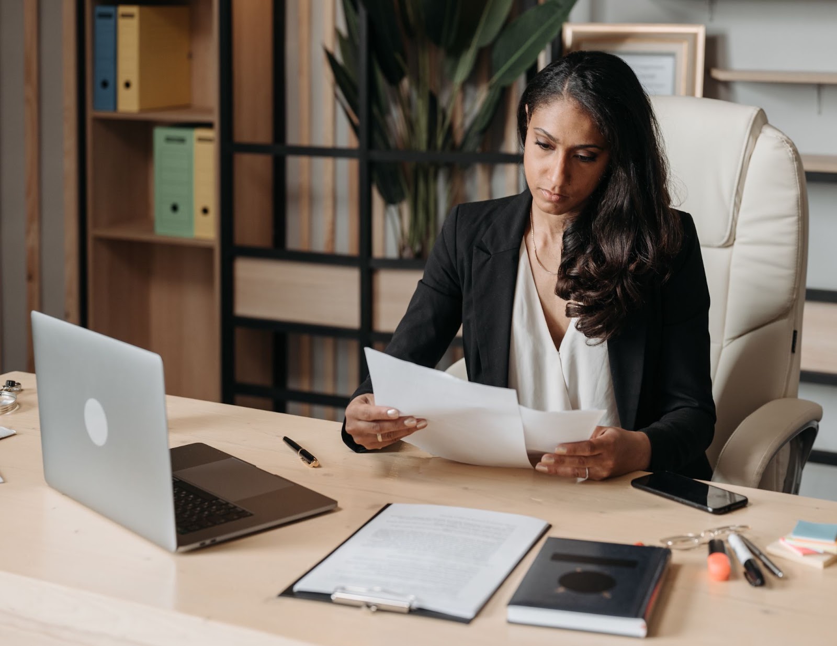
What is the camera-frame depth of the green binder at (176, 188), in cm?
319.1
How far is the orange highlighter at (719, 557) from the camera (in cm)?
106.0
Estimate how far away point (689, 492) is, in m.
1.293
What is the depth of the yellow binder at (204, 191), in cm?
314.5
